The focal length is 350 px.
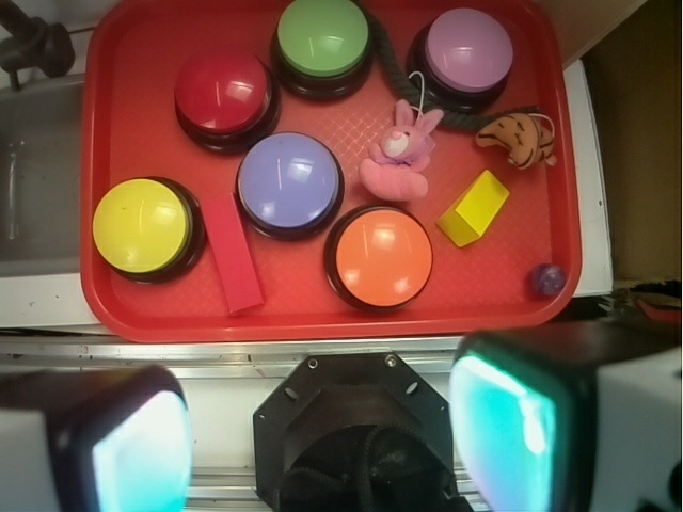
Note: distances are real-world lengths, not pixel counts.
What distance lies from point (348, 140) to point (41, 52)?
0.28m

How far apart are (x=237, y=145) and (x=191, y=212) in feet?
0.22

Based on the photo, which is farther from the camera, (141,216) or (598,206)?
(598,206)

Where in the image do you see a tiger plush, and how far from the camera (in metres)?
(515, 137), 0.260 metres

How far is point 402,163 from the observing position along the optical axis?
270 millimetres

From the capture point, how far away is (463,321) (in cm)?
28.4

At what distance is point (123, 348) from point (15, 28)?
0.28 m

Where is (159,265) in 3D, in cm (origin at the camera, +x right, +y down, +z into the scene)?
(-12.6, 0.3, 26.6)

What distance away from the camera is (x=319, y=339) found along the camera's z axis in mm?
287

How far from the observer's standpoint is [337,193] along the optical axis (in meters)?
0.28

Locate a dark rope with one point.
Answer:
(455,118)

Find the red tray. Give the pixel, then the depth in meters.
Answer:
[320, 318], 0.288 meters

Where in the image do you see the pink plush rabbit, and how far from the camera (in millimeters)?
(398,157), 264 millimeters

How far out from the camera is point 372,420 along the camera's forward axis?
0.20 metres

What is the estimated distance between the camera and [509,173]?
29.8cm

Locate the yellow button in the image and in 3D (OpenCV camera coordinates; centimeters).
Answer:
(141, 225), at (-13.9, -2.7, 26.4)

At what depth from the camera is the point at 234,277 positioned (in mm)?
284

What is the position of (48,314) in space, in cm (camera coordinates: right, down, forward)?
(-24.2, 4.7, 29.3)

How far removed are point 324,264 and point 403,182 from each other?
8.8 cm

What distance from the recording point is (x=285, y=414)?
27.2 cm

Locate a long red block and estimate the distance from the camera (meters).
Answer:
(235,254), 0.285 meters
